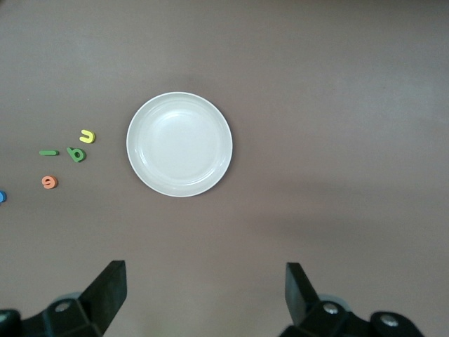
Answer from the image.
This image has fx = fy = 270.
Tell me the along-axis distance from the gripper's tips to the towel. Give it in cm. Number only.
not found

